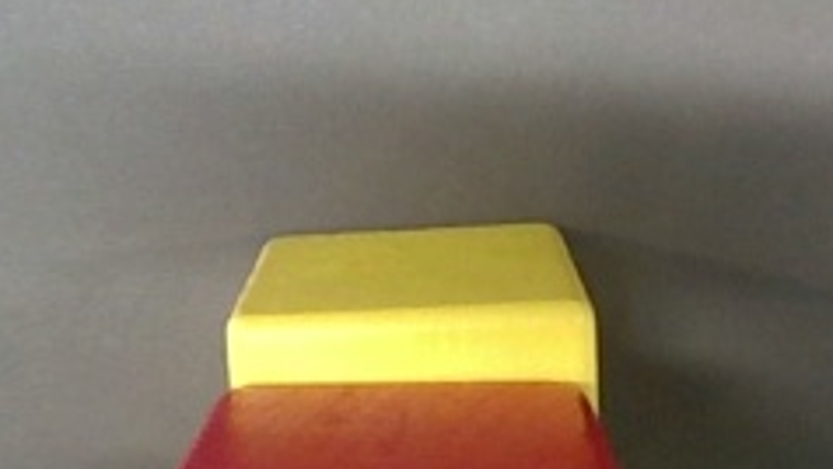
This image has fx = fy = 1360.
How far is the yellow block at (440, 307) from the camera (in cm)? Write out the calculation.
Real size ≈ 5.0 cm
Opposite edges: (237, 301), (593, 312)
Size in the image = sqrt((593 - 237)^2 + (312 - 301)^2) = 356 px
Distance from the camera = focal length * real size / size in the image = 1360 * 5.0 / 356 = 19.1 cm
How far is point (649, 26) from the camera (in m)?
0.226
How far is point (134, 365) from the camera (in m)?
0.231
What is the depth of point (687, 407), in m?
0.237
